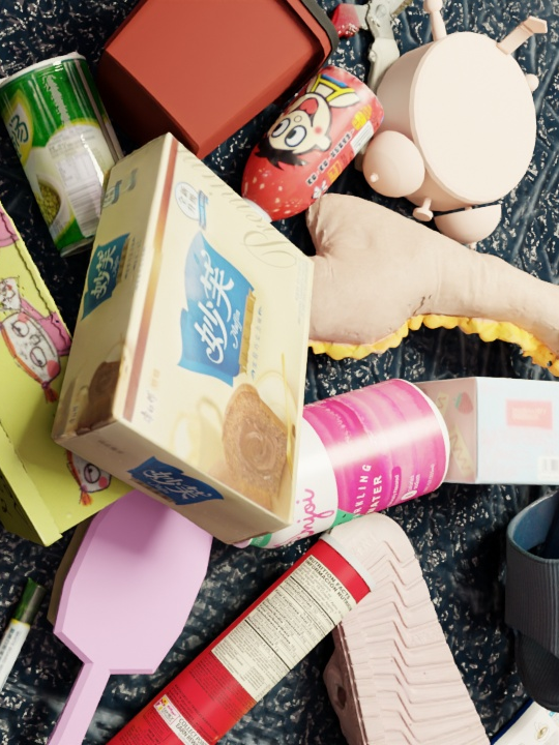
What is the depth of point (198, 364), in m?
0.558
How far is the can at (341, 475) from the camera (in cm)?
68.0
